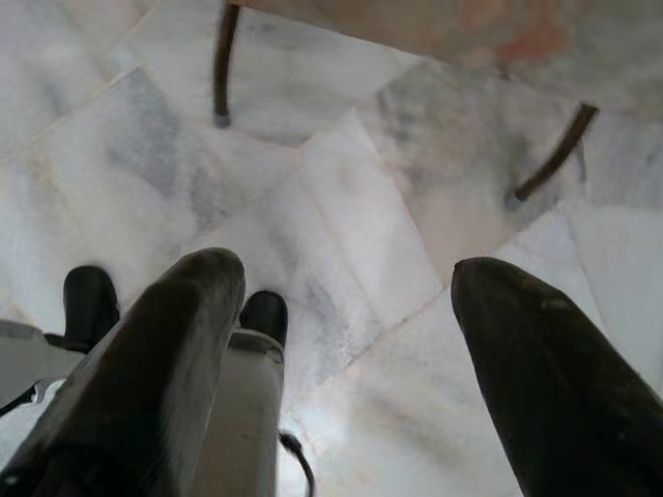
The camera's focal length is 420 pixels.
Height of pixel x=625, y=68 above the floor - 309 millimetres
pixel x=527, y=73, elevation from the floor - 266 millimetres
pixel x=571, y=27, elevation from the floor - 336 millimetres
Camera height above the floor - 635 millimetres
